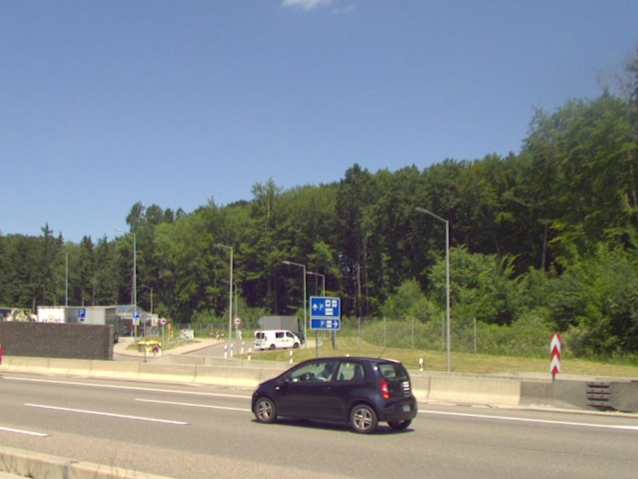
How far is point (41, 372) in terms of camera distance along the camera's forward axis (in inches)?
1406

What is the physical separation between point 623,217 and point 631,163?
6.40 m

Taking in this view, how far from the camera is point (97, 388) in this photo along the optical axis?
28.4 m

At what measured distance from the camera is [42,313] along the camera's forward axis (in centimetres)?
6424

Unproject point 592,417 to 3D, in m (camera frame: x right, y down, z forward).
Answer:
(7.25, 4.71, 20.32)

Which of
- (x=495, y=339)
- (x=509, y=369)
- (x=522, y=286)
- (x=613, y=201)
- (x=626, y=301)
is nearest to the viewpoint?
(x=509, y=369)

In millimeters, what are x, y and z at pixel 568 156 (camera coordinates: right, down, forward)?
(23278, -7385, 74155)

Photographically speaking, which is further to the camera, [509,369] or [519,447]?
[509,369]

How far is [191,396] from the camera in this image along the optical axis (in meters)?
24.8

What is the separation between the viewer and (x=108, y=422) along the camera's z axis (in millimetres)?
15019

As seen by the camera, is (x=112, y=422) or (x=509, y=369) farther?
(x=509, y=369)

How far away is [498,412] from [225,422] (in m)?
5.94

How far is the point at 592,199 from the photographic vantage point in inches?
2994

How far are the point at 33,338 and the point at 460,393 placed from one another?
131 feet

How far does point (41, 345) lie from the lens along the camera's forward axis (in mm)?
46102

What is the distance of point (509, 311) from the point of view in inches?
2377

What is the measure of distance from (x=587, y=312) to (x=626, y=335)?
6.95 m

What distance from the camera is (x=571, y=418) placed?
1990 cm

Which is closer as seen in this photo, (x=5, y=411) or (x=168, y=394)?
(x=5, y=411)

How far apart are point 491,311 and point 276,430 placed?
4502cm

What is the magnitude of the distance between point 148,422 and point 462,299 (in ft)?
153

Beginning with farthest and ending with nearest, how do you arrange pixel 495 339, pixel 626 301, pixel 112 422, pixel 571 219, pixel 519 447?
pixel 571 219 > pixel 495 339 > pixel 626 301 > pixel 112 422 > pixel 519 447

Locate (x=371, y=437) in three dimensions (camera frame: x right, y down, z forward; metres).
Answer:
(0.98, 3.73, 14.03)
